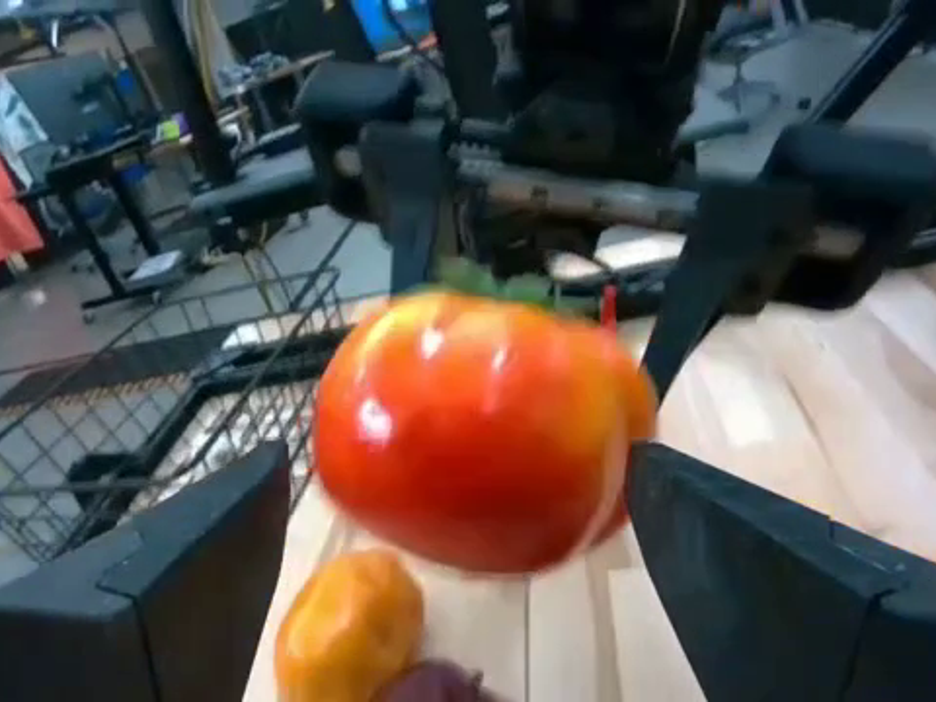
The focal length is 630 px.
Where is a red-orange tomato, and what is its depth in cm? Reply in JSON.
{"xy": [486, 406], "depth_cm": 11.7}
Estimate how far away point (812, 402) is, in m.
0.417
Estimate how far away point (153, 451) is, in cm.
60.0
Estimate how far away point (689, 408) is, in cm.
45.0
